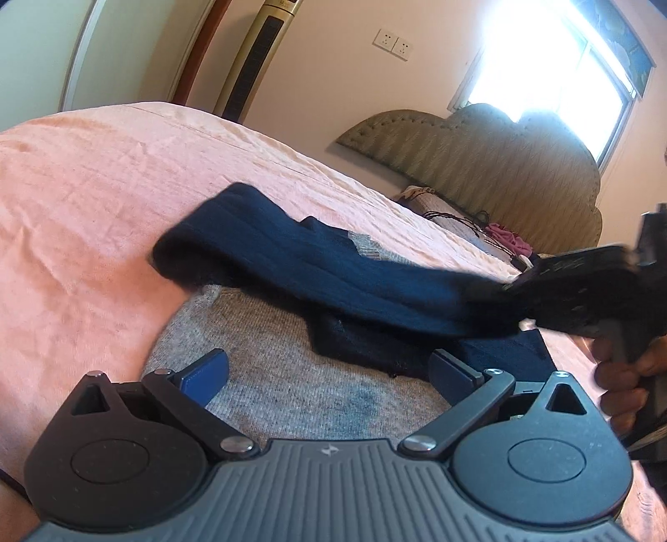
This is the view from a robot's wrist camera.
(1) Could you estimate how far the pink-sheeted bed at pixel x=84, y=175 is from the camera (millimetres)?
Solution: around 196 millimetres
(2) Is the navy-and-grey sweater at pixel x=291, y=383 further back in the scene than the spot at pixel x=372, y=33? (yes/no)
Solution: no
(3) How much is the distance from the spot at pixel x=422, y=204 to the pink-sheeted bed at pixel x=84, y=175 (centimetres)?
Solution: around 113.0 centimetres
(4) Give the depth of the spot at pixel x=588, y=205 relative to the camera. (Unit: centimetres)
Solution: around 136.7 centimetres
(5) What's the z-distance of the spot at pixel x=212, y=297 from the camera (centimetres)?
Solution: around 16.6 centimetres
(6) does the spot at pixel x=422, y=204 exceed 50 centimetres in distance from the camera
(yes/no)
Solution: yes
